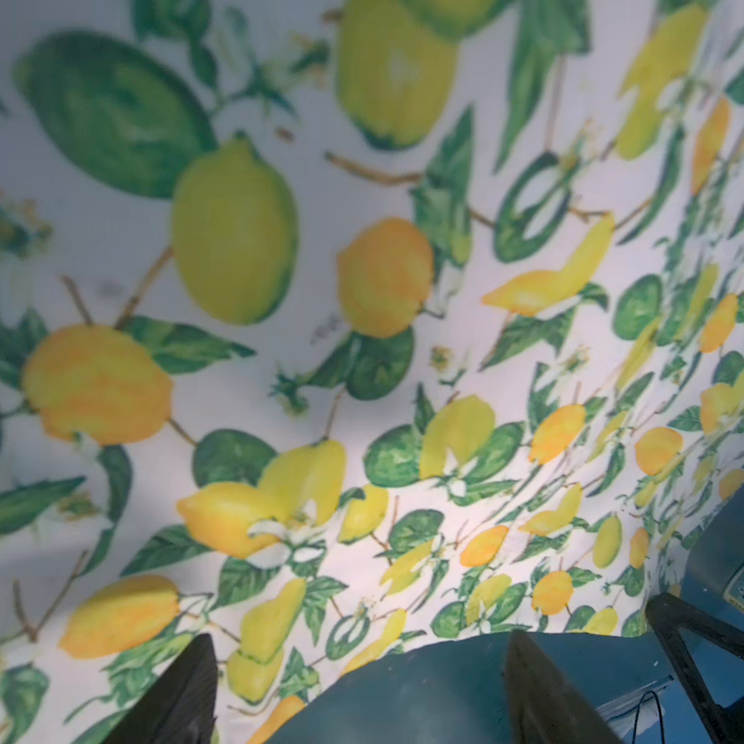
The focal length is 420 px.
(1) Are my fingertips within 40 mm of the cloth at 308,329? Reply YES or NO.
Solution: NO
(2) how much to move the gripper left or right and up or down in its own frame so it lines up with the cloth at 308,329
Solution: 12 mm to the left / 58 mm up
